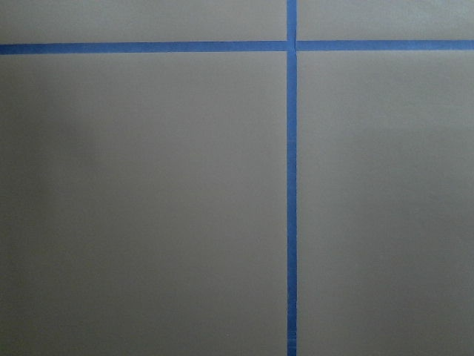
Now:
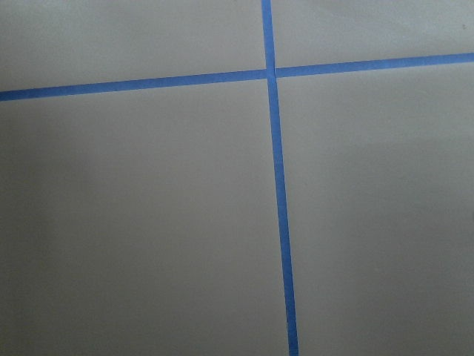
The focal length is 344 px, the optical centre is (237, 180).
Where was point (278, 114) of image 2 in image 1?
[295, 90]
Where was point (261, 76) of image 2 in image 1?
[280, 47]
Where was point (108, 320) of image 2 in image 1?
[105, 291]
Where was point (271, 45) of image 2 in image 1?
[294, 15]
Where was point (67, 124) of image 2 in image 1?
[71, 85]
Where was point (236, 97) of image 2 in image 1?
[253, 68]
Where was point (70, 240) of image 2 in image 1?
[70, 207]
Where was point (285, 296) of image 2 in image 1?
[288, 277]
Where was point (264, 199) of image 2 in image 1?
[274, 177]
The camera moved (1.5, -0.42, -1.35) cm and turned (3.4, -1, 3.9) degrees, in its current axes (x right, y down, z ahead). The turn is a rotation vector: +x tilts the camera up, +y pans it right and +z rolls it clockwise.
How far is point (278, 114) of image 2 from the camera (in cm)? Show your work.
In image 1: (295, 90)
Lens distortion: small
With the camera's turn undone = (295, 90) rotated by (-3.4, 1, -3.9) degrees = (295, 107)
Shift in x = 295 − 278 = 17 px
Pixels from centre = 295 − 237 = 58 px
Depth = (focal length × move right − pixels from centre × move ahead) ÷ shift = (344 × 1.5 − 58 × (-1.35)) ÷ 17 = (516 − (-78.3)) ÷ 17 = 594.3 ÷ 17 = 35.0 cm
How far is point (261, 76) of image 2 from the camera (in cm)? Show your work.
In image 1: (280, 47)
Lens distortion: small
With the camera's turn undone = (280, 47) rotated by (-3.4, 1, -3.9) degrees = (277, 67)
Shift in x = 277 − 261 = 16 px
Pixels from centre = 277 − 237 = 40 px
Depth = (focal length × move right − pixels from centre × move ahead) ÷ shift = (344 × 1.5 − 40 × (-1.35)) ÷ 16 = (516 − (-54)) ÷ 16 = 570 ÷ 16 = 35.6 cm
